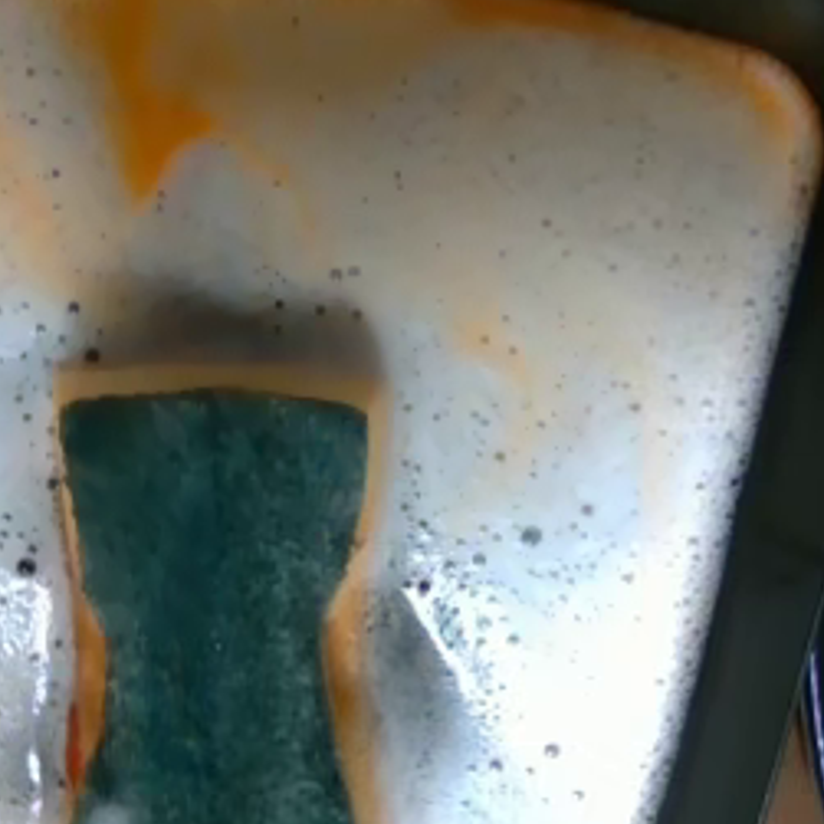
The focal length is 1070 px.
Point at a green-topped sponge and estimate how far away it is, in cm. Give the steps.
Pixel: (211, 454)
Opposite edges: (77, 641), (359, 641)
Size in pixels = 359 - 77 = 282 px
Actual size ≈ 4.7 cm
Depth = focal length · actual size / size in pixels = 1070 · 4.7 / 282 = 17.8 cm
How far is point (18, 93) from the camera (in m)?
0.18
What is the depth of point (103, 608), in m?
0.17
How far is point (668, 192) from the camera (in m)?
0.19
